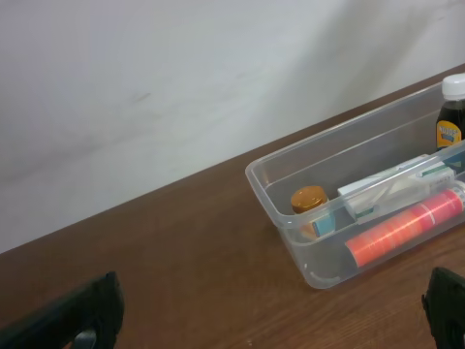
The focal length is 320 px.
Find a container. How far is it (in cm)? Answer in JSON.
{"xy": [383, 139], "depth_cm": 39.3}
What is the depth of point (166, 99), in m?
0.567
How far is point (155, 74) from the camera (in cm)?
54.6
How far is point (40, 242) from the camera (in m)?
0.577
